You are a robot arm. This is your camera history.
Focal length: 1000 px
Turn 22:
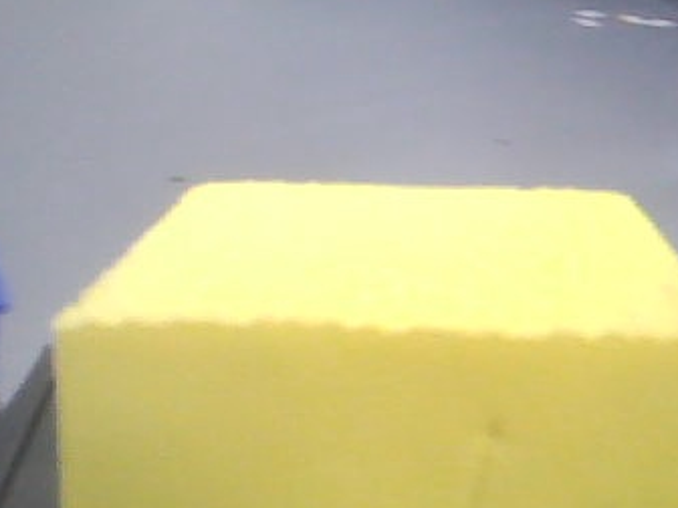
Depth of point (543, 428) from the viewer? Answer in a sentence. Its depth is about 3.0 inches.
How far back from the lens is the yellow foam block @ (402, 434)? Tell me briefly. 3.1 inches.
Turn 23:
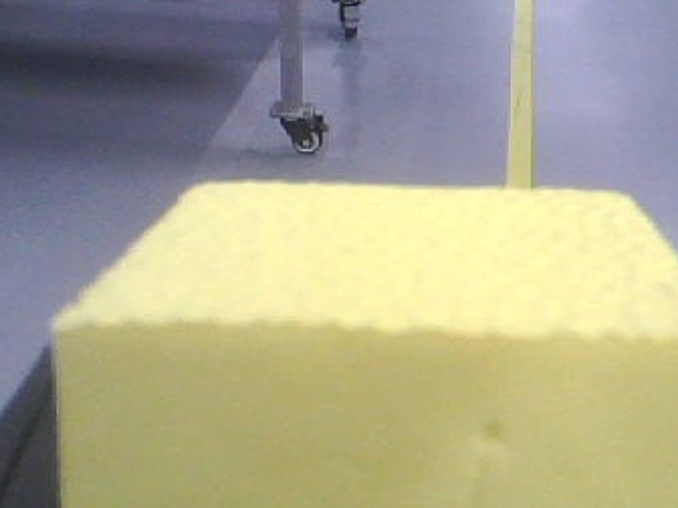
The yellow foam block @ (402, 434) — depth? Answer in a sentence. I'd say 2.9 inches.
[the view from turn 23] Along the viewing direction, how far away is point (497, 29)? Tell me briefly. 107.4 inches from the camera.
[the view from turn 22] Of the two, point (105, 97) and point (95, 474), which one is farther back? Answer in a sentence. The farther one is point (105, 97).
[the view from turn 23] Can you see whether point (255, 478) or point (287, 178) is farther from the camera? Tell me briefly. Point (287, 178).
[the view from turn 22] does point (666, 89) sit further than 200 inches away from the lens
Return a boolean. false
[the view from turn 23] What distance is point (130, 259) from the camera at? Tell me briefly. 3.4 inches, roughly.
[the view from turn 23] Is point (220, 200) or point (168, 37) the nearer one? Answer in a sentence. I'd say point (220, 200).
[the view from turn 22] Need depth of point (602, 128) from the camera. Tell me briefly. Roughly 90.6 inches.
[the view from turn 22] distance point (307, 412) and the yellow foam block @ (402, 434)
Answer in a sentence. It's about 0.3 inches.
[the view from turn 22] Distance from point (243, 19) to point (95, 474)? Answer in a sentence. I get 115.0 inches.
